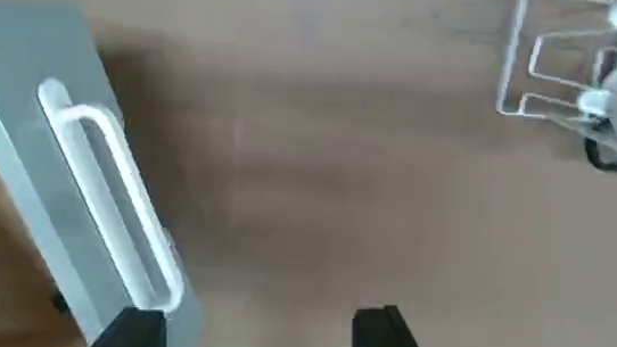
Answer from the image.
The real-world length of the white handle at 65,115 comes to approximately 6.5 inches.
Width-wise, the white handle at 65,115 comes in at 1.5 inches.
